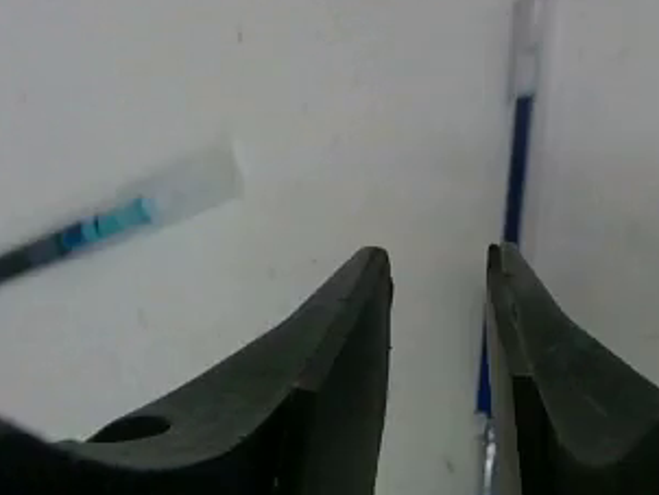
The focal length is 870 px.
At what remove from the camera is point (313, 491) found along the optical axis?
91 mm

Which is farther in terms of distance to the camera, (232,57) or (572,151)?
(232,57)

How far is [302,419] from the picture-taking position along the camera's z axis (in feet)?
0.281

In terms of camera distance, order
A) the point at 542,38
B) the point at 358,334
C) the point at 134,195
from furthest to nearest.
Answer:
the point at 134,195 → the point at 542,38 → the point at 358,334

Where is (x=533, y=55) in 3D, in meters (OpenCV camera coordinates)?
(0.049, -0.046, 0.199)

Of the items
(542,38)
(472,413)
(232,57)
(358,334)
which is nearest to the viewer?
(358,334)

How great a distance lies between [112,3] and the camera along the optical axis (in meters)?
0.266

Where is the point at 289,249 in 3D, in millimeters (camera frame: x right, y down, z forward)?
(-11, 0, 248)

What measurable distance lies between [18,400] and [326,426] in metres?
0.249

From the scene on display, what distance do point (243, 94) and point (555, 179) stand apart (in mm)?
94

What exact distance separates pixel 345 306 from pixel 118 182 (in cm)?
17.8

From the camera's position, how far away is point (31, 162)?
296 millimetres

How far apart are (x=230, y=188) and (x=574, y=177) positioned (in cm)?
10.3

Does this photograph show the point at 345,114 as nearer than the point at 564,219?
No

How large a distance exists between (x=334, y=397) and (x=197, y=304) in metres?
0.172

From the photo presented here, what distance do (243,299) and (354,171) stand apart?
0.055 meters

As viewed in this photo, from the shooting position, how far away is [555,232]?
205 millimetres

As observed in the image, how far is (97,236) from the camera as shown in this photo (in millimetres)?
282

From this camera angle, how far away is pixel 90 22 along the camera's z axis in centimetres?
27.2

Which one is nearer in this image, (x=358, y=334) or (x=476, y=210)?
(x=358, y=334)

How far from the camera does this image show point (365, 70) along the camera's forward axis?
22.4cm

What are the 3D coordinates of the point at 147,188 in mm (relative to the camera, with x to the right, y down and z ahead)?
(-54, -18, 272)

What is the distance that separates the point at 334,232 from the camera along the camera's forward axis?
23.9 centimetres
